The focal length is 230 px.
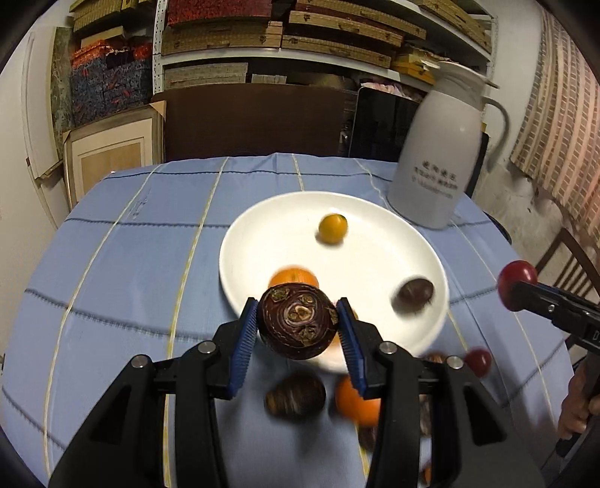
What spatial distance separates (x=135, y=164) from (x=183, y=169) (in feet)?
2.214

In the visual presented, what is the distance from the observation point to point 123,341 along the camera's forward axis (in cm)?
16.5

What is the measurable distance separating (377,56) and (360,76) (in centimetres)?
15.4

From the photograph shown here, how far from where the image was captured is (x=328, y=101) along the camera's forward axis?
909 millimetres

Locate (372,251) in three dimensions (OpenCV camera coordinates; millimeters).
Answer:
(101, 6, 295)

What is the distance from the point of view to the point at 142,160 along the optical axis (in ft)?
2.700

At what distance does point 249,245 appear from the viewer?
26.2 centimetres

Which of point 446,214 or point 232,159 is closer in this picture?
point 446,214

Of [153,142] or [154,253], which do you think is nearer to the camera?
[154,253]

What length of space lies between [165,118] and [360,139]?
0.914 m

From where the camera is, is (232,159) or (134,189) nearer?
(134,189)

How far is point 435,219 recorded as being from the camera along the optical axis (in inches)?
13.93

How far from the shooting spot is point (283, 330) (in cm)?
10.4

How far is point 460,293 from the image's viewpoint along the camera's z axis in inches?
10.19

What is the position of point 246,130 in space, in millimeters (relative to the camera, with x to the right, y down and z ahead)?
(-224, -527, 933)

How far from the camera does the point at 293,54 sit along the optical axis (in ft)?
2.468

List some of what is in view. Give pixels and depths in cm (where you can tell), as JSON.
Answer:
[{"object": "dark brown water chestnut", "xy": [297, 322]}, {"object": "wooden chair", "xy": [573, 260]}, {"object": "tall white thermos jug", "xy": [437, 158], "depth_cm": 29.5}, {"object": "small yellow fruit", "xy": [332, 228], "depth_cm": 27.7}, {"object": "blue checked cloth", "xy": [131, 262], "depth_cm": 23.8}, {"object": "white plate", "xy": [262, 229], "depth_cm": 28.4}]

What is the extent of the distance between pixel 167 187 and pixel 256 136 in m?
0.711
